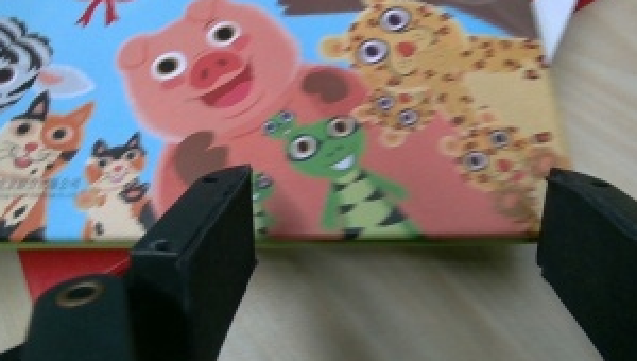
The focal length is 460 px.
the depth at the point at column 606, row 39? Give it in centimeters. Somewhere near 16 centimetres.
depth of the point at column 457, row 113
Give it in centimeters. Depth: 12 centimetres.
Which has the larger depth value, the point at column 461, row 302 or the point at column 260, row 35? Farther: the point at column 260, row 35
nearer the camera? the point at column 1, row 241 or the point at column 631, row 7 Should be the point at column 1, row 241.
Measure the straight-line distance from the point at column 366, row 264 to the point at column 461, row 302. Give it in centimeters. 3 centimetres
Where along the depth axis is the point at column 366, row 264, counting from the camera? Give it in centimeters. Estimated at 13 centimetres.
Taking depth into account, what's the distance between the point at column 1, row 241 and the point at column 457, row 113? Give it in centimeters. I get 12 centimetres.
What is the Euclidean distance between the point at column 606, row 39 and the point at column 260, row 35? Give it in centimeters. 12 centimetres or so.
